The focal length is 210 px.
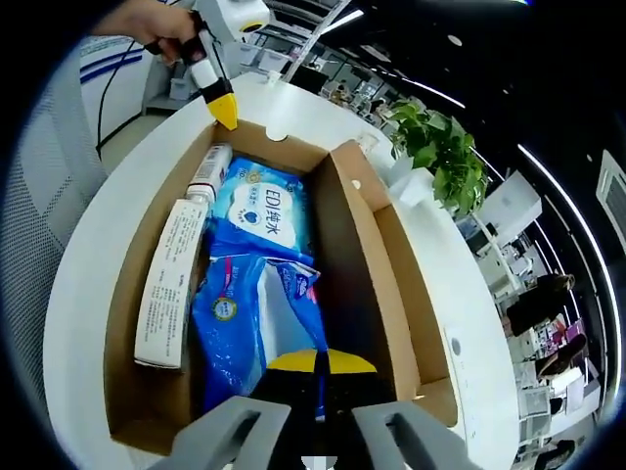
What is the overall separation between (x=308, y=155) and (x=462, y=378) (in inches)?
18.59

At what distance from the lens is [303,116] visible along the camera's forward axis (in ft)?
2.055

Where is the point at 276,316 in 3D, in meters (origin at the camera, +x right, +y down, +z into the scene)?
(-0.030, 0.044, 0.134)

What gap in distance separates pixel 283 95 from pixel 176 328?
0.996 meters

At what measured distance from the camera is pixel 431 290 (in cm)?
37.5

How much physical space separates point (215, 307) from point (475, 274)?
896 mm

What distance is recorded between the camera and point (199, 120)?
1.009 ft

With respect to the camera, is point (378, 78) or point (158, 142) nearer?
point (158, 142)

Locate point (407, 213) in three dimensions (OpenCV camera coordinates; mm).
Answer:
(243, -109, 540)

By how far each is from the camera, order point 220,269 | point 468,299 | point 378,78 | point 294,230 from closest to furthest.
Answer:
point 220,269, point 294,230, point 468,299, point 378,78

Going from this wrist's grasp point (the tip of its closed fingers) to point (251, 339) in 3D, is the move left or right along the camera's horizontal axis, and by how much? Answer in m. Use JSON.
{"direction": "left", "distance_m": 0.055}

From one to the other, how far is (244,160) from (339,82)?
260.59 inches

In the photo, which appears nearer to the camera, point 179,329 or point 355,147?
point 179,329

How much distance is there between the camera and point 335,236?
0.641 ft

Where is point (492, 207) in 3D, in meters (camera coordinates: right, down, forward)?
(4.416, -1.173, 3.872)

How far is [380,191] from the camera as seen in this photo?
1.068ft

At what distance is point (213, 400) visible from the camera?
9.2cm

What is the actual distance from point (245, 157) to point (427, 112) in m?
0.513

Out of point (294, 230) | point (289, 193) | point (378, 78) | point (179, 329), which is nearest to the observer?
point (179, 329)

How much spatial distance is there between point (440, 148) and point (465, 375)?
0.531 metres

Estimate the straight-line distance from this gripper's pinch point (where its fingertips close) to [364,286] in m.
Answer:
0.043

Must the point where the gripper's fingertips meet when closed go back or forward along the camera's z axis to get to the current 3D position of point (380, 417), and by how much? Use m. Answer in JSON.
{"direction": "back", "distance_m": 0.078}

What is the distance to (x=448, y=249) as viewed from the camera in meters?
0.597

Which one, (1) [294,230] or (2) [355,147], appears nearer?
(1) [294,230]

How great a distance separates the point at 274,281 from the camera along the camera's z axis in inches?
5.84

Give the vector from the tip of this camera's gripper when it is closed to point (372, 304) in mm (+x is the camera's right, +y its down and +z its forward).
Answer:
(25, -19, 12)

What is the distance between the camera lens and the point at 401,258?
0.296 m
